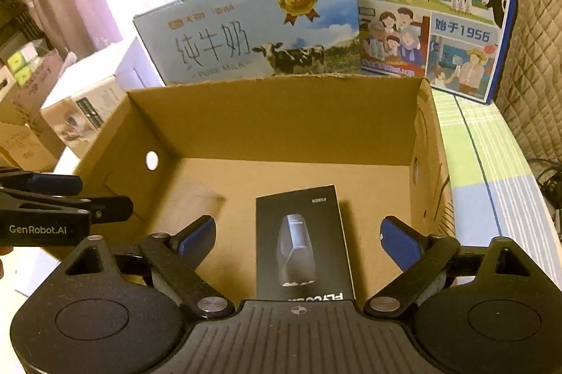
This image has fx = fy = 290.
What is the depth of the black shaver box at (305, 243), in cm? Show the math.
True size ≈ 7.7 cm
Endpoints: (256, 246), (345, 242)
Size in pixels = √((345 - 256)² + (246 - 242)²) = 89 px
Distance = focal length × true size / size in pixels = 290 × 7.7 / 89 = 25.1 cm
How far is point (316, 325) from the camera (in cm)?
5.1
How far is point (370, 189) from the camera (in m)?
0.314
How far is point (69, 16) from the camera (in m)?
1.074
